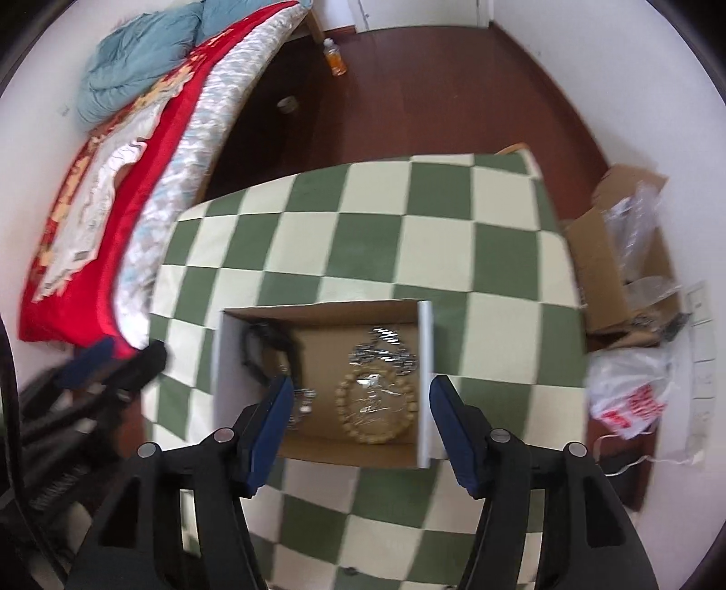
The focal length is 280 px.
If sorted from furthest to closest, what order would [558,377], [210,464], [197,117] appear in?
[197,117] → [558,377] → [210,464]

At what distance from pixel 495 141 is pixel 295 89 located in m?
1.066

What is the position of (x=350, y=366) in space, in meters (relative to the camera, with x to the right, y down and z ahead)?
(-0.010, 0.056, 0.266)

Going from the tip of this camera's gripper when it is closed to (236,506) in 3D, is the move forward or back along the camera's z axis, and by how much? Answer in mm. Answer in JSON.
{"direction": "back", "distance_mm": 76}

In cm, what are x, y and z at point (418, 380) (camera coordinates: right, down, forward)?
(5.3, 6.6, 24.7)

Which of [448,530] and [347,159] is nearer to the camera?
[448,530]

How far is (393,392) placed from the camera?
0.251 meters

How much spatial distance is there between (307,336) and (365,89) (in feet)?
4.164

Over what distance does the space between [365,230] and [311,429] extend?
217 millimetres

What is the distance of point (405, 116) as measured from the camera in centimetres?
90.4

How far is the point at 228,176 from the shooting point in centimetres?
103.5

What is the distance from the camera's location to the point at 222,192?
1.017 meters

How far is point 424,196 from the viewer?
11.59 inches

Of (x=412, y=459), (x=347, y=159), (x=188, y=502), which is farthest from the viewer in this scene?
(x=347, y=159)

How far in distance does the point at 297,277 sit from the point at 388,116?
972 millimetres

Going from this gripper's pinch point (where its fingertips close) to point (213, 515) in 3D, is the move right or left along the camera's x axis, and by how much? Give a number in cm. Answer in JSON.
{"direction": "left", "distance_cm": 3.6}

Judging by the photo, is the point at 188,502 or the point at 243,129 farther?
the point at 243,129

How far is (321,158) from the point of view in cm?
92.9

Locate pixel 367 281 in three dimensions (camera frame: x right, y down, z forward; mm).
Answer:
(7, -28, 285)

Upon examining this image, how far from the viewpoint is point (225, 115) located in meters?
0.525

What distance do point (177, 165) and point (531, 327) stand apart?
0.678 meters

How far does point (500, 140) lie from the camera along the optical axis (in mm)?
794

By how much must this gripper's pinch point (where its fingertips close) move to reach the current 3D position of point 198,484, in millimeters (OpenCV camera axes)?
(-44, 10, -75)

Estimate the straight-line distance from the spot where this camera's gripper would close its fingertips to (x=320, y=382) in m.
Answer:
0.151

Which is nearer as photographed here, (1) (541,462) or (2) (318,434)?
(1) (541,462)

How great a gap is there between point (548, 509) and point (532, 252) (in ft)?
0.860

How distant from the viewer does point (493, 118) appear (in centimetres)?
82.3
